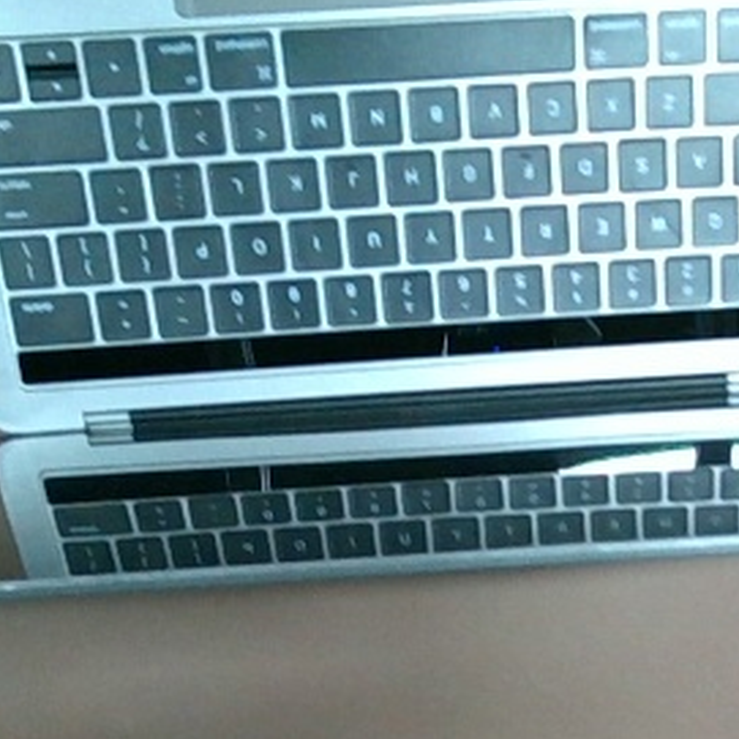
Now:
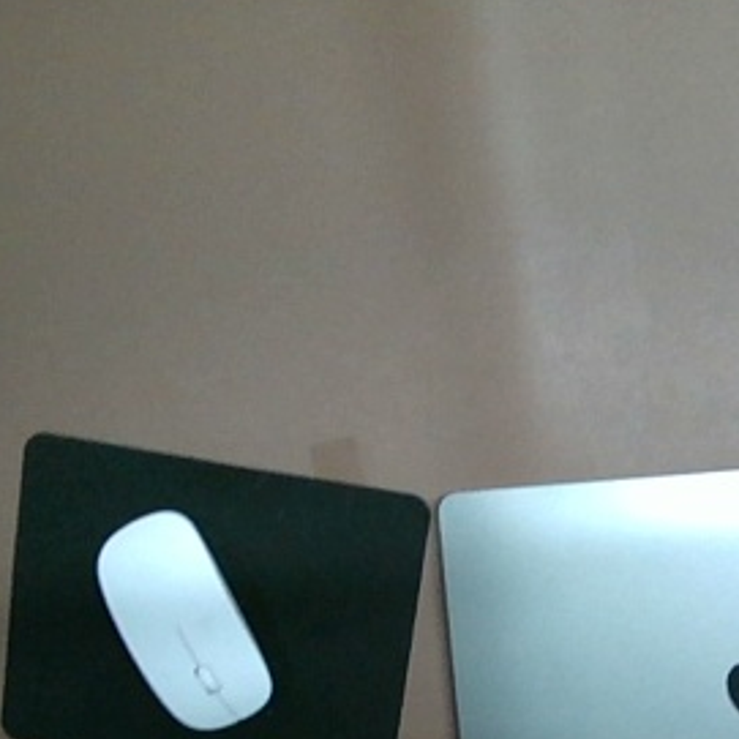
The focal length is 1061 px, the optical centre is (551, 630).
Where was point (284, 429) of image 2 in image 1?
out of view
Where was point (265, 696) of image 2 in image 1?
out of view
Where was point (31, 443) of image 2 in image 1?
out of view
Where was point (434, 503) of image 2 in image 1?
out of view
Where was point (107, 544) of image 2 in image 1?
out of view
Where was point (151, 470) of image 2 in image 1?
out of view
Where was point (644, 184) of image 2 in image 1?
out of view
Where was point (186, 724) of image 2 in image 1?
out of view
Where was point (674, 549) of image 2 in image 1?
out of view
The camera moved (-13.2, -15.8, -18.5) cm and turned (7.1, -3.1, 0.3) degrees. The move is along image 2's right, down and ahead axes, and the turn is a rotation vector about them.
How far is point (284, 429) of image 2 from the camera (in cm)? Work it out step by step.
Same point in image 1: out of view, so can't triangulate
Depth ≈ 52.4 cm
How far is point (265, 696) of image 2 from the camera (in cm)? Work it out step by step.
Same point in image 1: out of view, so can't triangulate
Depth ≈ 53.1 cm
